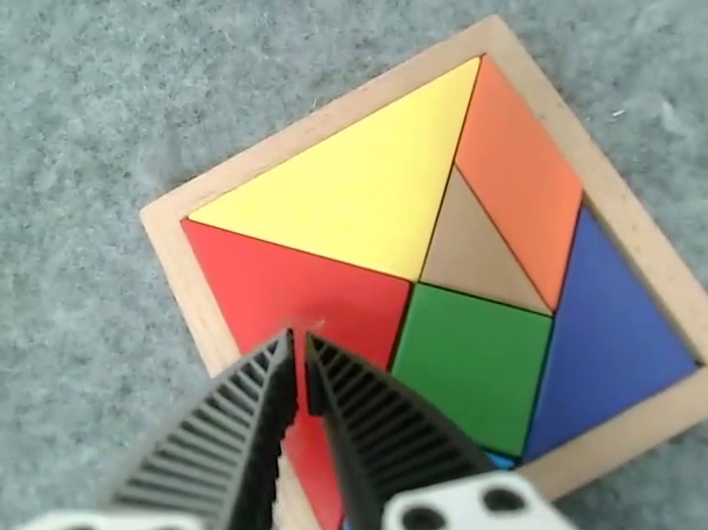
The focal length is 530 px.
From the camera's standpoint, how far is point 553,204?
14.3 cm

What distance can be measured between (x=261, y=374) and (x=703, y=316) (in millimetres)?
110

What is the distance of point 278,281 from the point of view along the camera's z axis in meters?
0.15

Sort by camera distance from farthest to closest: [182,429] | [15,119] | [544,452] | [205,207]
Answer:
[15,119], [205,207], [544,452], [182,429]

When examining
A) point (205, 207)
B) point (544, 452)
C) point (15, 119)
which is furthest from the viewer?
point (15, 119)

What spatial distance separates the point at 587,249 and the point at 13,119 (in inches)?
7.46

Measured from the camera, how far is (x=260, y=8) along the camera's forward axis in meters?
0.18

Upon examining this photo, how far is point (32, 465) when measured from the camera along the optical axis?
0.15 metres

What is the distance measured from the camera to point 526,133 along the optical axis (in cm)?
14.9

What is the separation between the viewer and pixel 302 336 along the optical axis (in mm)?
144

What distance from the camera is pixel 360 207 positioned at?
150 mm

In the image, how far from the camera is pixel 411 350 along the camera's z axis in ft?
0.46

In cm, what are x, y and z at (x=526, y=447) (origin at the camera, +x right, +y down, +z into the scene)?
(4.3, 4.6, 13.1)

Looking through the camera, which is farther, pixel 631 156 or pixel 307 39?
pixel 307 39

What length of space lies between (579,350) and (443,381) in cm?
3.5

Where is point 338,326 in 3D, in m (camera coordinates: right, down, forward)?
(-0.004, 0.017, 0.143)

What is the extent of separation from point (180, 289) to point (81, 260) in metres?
0.04

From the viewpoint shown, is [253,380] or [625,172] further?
[625,172]

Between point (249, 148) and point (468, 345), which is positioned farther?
point (249, 148)

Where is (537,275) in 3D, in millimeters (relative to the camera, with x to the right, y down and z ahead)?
(48, 3, 139)

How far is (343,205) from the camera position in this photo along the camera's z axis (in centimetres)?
15.1

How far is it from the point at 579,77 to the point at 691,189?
45 mm

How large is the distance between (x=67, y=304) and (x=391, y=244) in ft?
0.33
